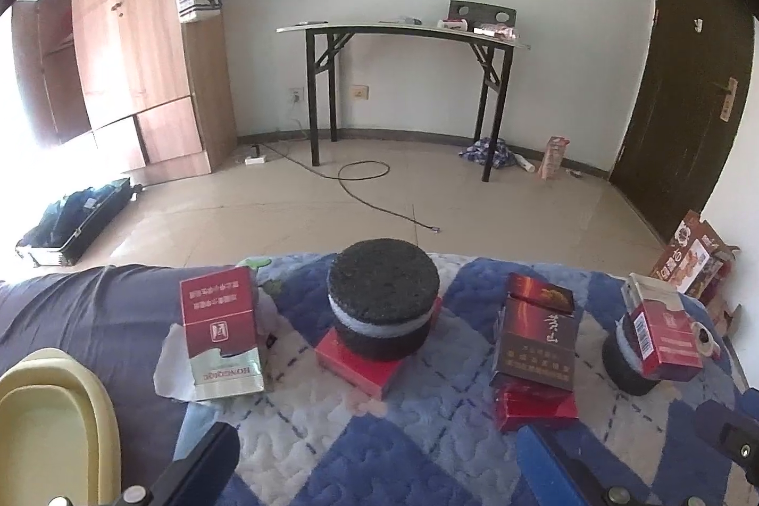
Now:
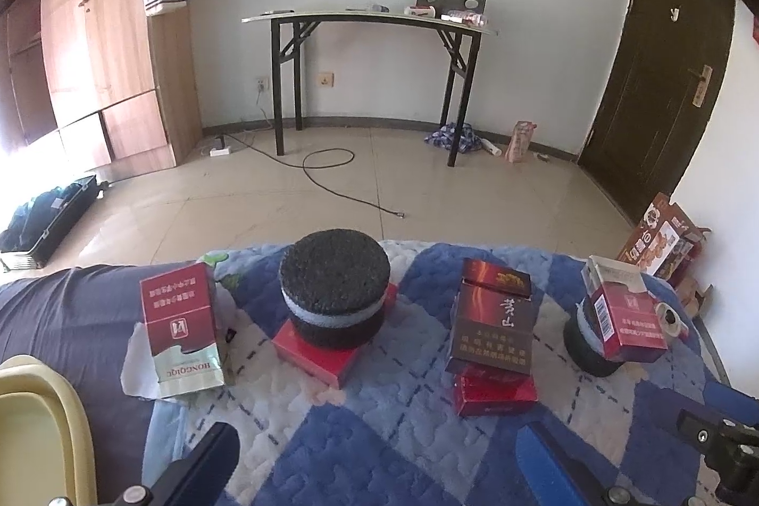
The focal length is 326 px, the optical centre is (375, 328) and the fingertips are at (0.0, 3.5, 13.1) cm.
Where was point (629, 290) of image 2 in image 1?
[667, 308]
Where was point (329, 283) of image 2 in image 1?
[378, 292]
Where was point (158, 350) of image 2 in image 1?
[195, 353]
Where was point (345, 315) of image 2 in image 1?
[393, 326]
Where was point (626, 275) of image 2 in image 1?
[664, 293]
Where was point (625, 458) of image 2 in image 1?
[656, 478]
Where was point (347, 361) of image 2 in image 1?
[390, 372]
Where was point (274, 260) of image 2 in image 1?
[316, 268]
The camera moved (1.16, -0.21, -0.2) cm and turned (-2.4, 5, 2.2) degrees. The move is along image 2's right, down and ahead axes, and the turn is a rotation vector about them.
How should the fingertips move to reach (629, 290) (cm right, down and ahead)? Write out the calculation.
Same point in image 1: (667, 308)
Lens distortion: too large to triangulate
Depth by eye: about 20.7 cm
Right of the camera: about 21.1 cm
Down from the camera: about -3.1 cm
From the fingertips = (right, down, depth) - fingertips = (21.1, -3.1, 20.7) - (0.0, 3.5, 13.1) = (21.1, -6.6, 7.6) cm
Is that point where the fingertips would close? no
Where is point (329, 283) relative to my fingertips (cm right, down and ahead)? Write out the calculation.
Same point in image 1: (378, 292)
Lens distortion: small
With the camera's turn undone = (378, 292) rotated by (2.4, -5, -2.2) degrees = (348, 278)
Shift in x = 348 - 329 = 19 px
Pixels from centre = 348 - 375 = -27 px
Depth = (focal length * move right - pixels from centre * move ahead) / shift = (326 * 1.16 - (-27) * (-0.2)) / 19 = (378.16 - 5.4) / 19 = 372.76 / 19 = 19.6 cm
Right of the camera = (x - centre x) * depth / focal length = (329 - 375) * 19.6 / 326 = -2.8 cm
Down from the camera = (y - centre y) * depth / focal length = (283 - 328) * 19.6 / 326 = -2.7 cm
From the fingertips = (right, down, depth) - fingertips = (-2.8, -2.7, 19.6) - (0.0, 3.5, 13.1) = (-2.8, -6.2, 6.5) cm
Is that point where the fingertips would close? no
